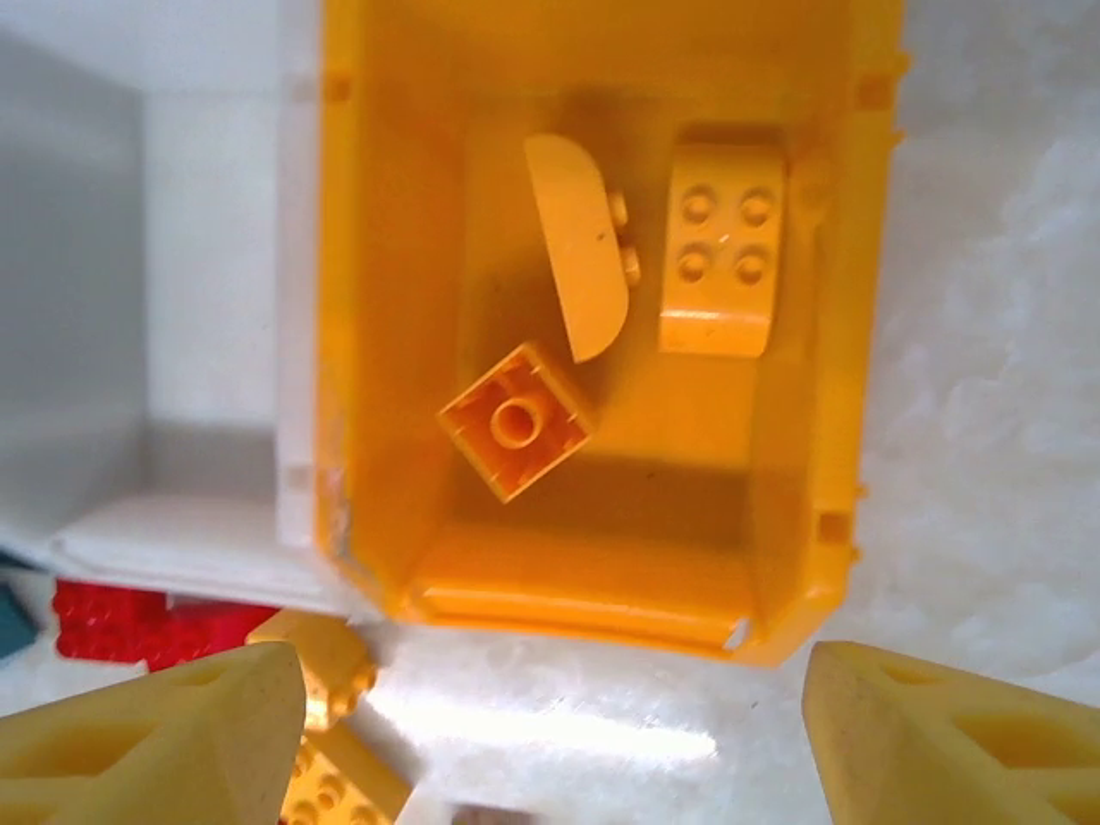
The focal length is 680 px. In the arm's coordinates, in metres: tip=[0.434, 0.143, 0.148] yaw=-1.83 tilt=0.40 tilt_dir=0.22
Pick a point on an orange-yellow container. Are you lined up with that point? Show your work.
Orange-yellow container: at (693, 533)
Going straight down, the gripper lands at: (629, 488)
Offset right in the picture ≈ 0.021 m
Offset up in the picture ≈ -0.014 m
Picture right, in the arm's axes = (cos(yaw), sin(yaw)) = (cos(-1.83), sin(-1.83)) = (-0.256, -0.967)
Picture up, in the arm's axes = (-sin(yaw), cos(yaw)) = (0.967, -0.256)
Move = offset right × picture right + offset up × picture up = 0.021 × (-0.256, -0.967) + (-0.014) × (0.967, -0.256) = (-0.019, -0.017) m
New position = tip + move = (0.434, 0.143) + (-0.019, -0.017) = (0.415, 0.126) m
Distance to move = √((-0.019)² + (-0.017)²) = 0.025 m
Lined up (within 0.02 m)? 0.025 ≥ 0.02, so no
